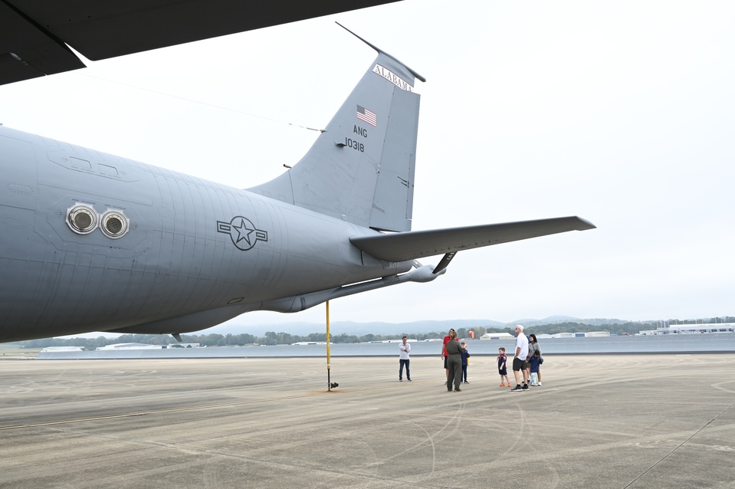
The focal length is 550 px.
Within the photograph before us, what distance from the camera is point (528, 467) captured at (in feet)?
17.8

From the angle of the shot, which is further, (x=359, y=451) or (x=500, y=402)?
(x=500, y=402)

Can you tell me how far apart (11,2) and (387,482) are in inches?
187

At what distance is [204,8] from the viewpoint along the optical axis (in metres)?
3.85

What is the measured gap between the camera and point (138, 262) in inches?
348

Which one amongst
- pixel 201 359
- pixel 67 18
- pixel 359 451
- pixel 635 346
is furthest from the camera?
pixel 201 359

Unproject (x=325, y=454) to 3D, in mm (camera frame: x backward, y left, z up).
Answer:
(-6158, 471, -2352)

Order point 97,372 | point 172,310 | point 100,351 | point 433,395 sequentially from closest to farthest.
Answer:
point 172,310 < point 433,395 < point 97,372 < point 100,351

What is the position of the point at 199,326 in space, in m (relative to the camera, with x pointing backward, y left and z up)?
(-11.15, 3.40, -1.67)

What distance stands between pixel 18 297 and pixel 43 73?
14.2ft

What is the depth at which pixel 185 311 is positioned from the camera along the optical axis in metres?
10.4

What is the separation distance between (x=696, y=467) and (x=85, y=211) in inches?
329

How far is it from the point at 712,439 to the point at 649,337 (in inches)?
1410

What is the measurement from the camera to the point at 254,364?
36681 millimetres

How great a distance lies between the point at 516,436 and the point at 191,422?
5.08 meters

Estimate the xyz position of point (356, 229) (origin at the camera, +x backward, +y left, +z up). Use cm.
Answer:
(-1360, 26, 37)

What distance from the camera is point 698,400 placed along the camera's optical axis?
10.5m

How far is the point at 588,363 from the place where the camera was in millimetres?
26011

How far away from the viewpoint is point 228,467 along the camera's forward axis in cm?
560

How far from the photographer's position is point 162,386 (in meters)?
18.2

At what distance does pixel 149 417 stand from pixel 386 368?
59.5 ft

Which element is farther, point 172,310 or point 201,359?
point 201,359

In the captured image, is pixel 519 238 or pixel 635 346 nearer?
pixel 519 238
